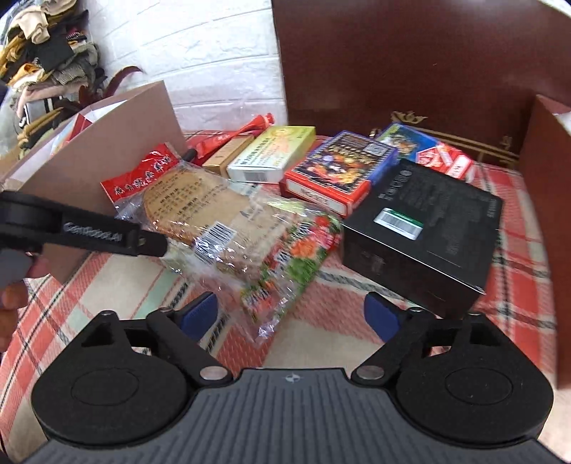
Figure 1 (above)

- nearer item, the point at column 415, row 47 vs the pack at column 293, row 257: The pack at column 293, row 257.
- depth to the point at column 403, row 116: 30.8 centimeters.
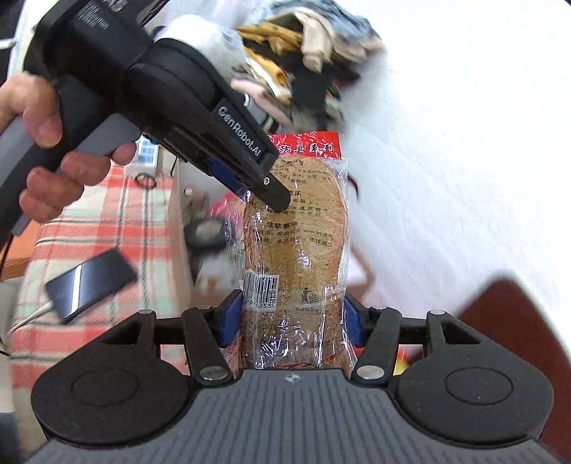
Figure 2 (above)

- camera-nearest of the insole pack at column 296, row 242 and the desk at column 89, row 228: The insole pack.
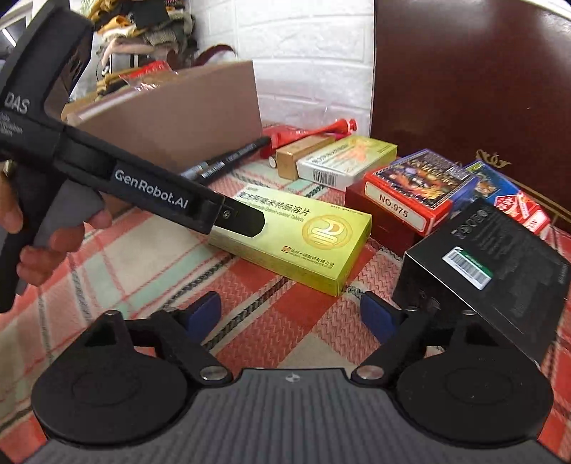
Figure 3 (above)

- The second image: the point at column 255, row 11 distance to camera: 112.0 centimeters.
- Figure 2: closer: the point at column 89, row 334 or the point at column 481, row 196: The point at column 89, row 334.
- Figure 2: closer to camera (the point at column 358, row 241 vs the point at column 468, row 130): The point at column 468, row 130.
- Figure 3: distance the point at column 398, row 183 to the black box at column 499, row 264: 8.6 centimeters.
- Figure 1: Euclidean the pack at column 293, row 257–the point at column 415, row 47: 28.5 centimeters.
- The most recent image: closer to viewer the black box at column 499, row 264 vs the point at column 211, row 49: The black box at column 499, row 264.
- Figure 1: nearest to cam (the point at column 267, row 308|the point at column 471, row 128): The point at column 267, row 308.
